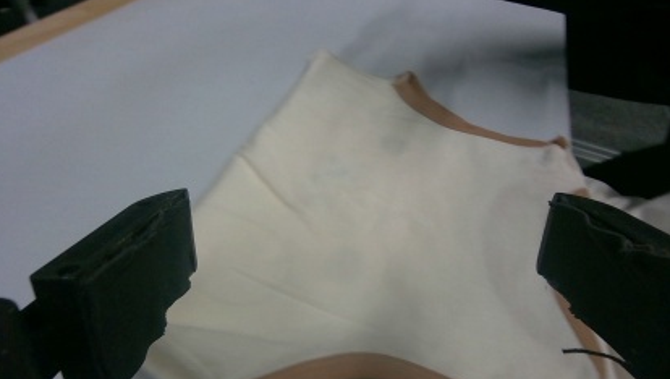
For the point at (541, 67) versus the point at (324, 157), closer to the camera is the point at (324, 157).
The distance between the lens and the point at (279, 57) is 0.347 m.
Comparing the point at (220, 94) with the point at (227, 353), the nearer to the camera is the point at (227, 353).
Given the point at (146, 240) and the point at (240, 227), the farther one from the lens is the point at (240, 227).
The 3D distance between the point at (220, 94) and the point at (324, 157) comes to 0.118 m.
